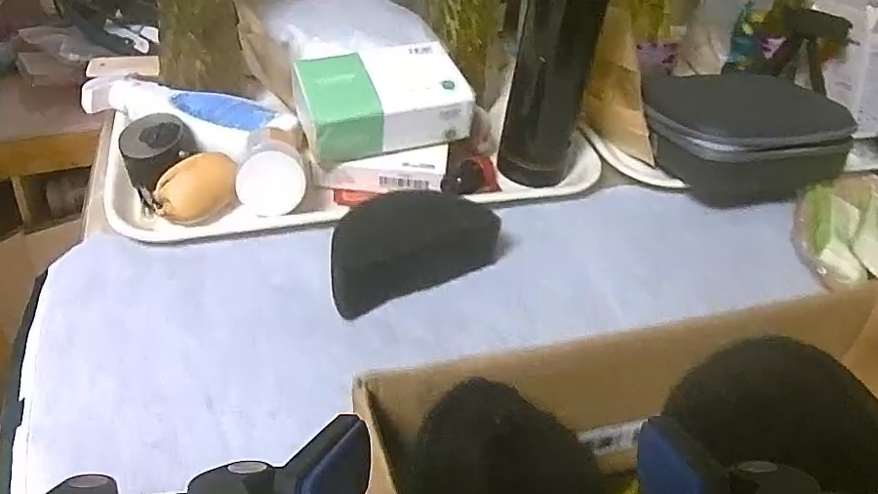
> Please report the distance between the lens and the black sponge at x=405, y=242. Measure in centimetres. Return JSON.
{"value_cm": 49.5}
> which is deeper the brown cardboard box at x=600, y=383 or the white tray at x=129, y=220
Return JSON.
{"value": "white tray"}
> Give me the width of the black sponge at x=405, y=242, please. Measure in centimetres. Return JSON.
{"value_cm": 7.2}
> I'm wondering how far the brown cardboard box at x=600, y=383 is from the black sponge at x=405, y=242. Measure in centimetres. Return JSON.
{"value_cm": 24.8}
